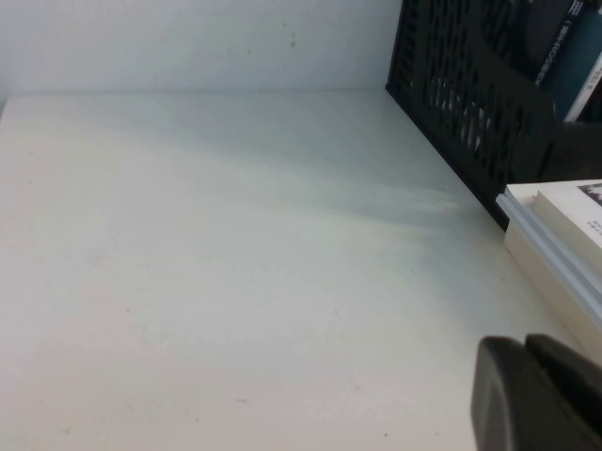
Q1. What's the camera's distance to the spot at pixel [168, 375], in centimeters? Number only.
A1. 29.3

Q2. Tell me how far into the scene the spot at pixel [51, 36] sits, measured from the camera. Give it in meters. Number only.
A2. 0.505

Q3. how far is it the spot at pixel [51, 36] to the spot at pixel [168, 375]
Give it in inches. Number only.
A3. 14.1

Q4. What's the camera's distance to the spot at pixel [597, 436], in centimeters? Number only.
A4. 7.8

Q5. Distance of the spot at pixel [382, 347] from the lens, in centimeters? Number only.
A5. 32.0

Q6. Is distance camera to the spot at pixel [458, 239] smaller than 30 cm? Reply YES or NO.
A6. NO.

